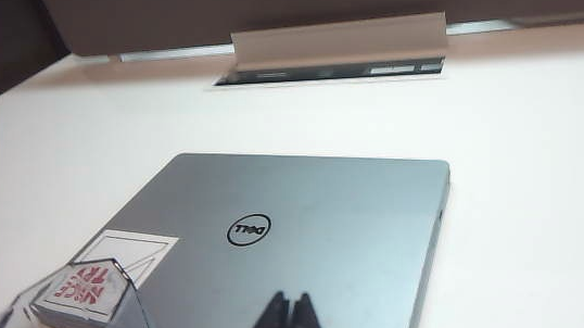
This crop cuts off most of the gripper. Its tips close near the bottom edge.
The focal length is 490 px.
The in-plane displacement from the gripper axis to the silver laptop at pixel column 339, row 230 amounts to 0.1 in to the right and 8.4 in down.
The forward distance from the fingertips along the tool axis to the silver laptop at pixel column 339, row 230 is 9.6 in.
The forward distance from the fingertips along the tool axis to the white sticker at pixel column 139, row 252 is 10.0 in.
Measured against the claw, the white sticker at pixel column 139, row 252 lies left.
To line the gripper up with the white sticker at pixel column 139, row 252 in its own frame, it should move 7.0 in to the left and 10.0 in down.
